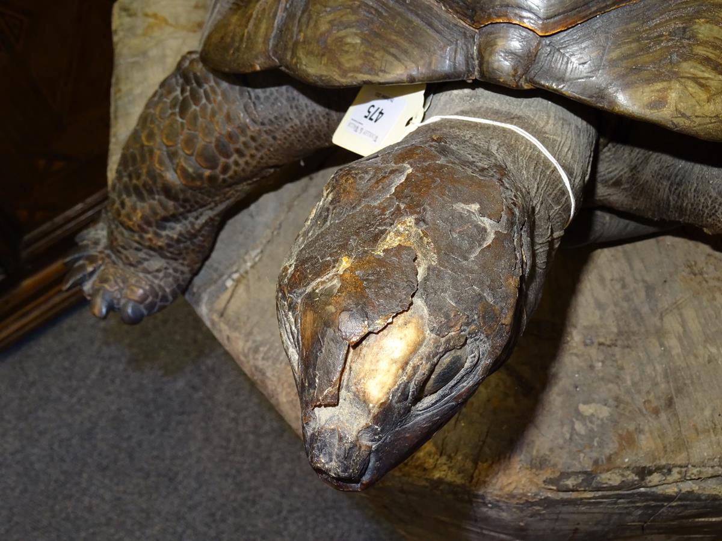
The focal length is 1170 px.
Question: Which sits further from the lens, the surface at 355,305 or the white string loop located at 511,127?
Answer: white string loop located at 511,127

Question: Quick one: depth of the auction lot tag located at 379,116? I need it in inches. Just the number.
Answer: 29.1

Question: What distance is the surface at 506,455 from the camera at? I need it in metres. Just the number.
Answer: 0.790

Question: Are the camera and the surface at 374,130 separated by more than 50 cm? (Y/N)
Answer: Y

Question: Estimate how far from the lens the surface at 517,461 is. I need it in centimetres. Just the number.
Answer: 78.7

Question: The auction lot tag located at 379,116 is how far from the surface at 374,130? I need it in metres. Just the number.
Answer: 0.009

